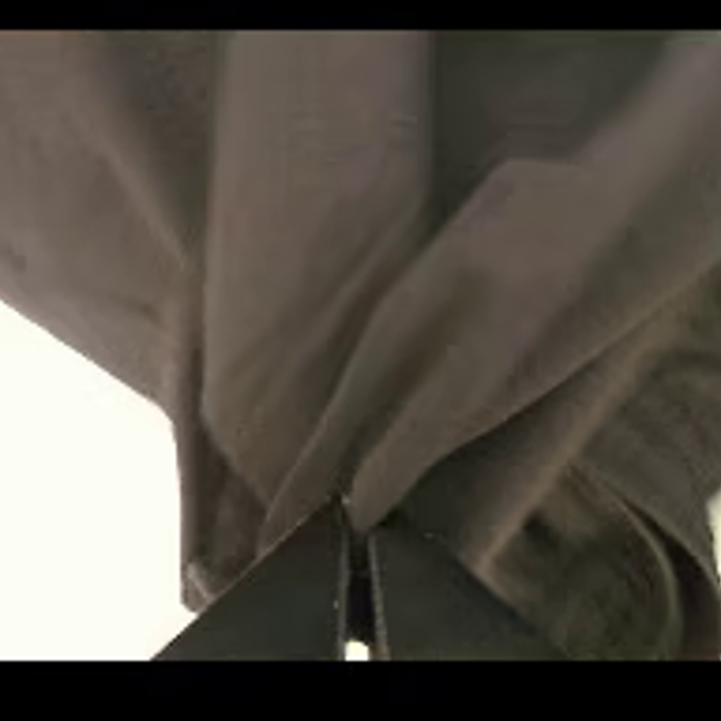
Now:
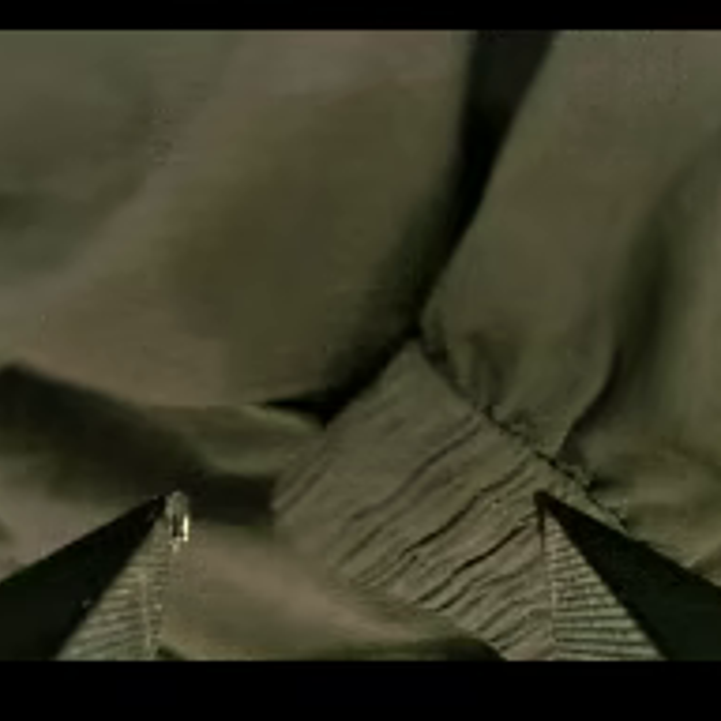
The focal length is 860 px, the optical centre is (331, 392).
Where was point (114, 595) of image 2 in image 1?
on the gripper
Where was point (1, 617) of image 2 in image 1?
on the gripper
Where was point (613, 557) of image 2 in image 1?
on the gripper
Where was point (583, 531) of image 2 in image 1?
on the gripper
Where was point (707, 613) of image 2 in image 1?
on the gripper
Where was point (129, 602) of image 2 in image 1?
on the gripper
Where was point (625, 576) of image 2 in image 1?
on the gripper
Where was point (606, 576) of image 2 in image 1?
on the gripper
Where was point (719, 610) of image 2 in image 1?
on the gripper
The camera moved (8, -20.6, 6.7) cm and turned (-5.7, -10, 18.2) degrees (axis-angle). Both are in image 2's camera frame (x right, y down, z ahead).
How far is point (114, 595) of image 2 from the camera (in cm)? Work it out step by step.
Match in image 1: it moves with the camera, so can't triangulate
Estimated depth ≈ 13.3 cm
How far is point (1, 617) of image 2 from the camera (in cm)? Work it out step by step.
Match in image 1: it moves with the camera, so can't triangulate
Estimated depth ≈ 11.3 cm
